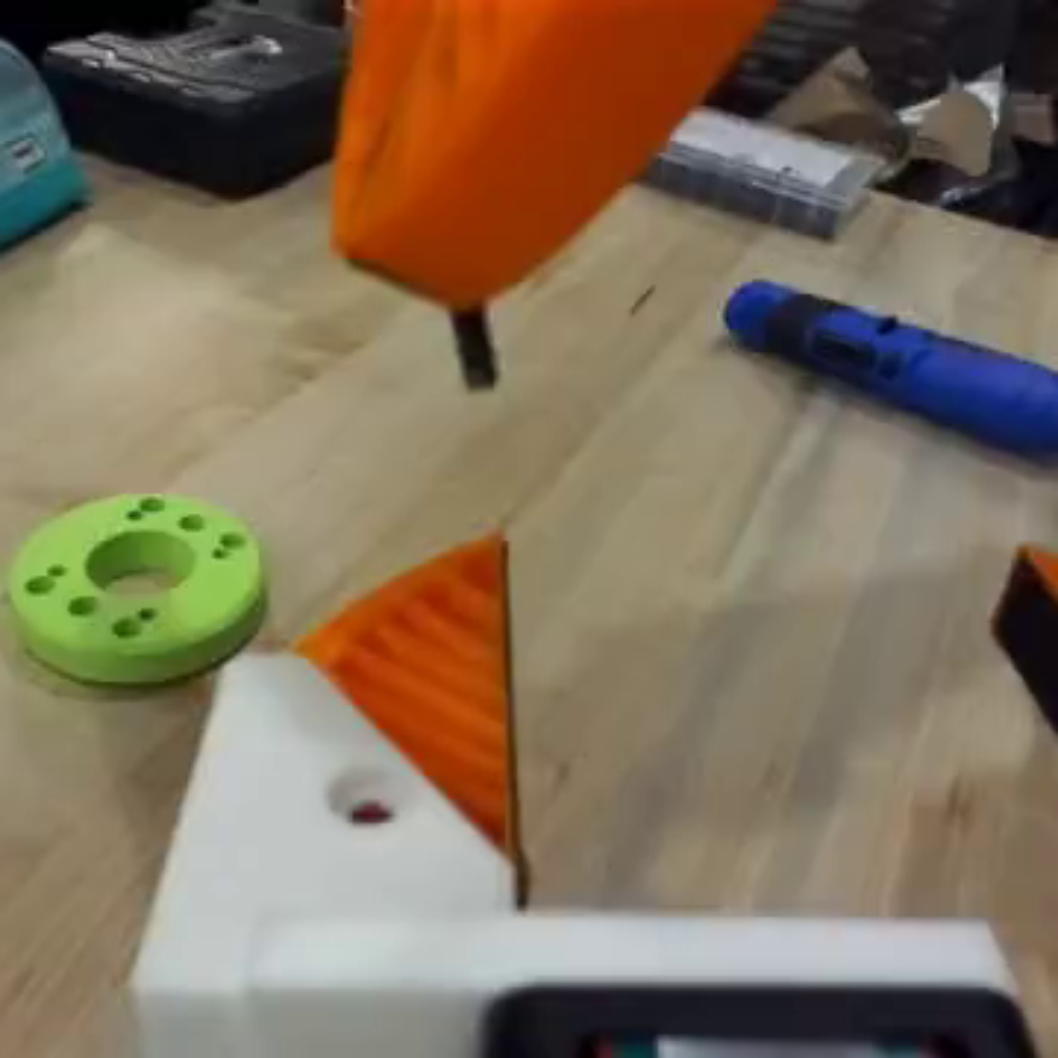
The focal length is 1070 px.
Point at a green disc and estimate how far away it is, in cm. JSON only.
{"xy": [136, 574], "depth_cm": 40.9}
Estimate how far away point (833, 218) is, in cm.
77.5
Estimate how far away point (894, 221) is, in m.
0.84
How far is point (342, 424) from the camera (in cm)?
51.6
